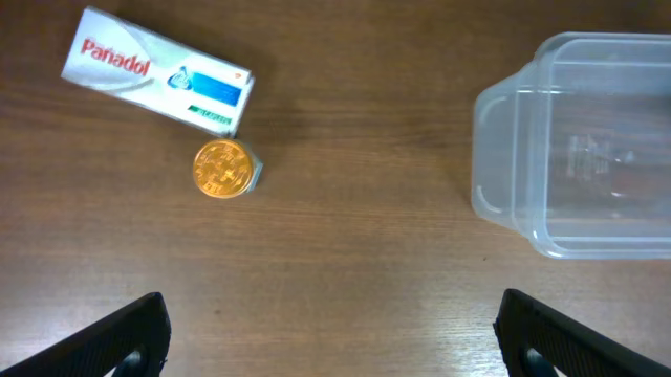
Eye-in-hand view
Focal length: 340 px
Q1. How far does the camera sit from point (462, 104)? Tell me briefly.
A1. Somewhere near 11.5 inches.

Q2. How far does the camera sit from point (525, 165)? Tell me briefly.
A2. Somewhere near 8.1 inches.

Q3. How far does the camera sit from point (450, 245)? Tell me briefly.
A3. Somewhere near 11.7 inches.

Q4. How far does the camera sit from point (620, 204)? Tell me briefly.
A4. Somewhere near 12.2 inches.

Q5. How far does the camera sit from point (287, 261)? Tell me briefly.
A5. Somewhere near 11.2 inches.

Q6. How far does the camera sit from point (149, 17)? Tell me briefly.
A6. Somewhere near 10.5 inches.

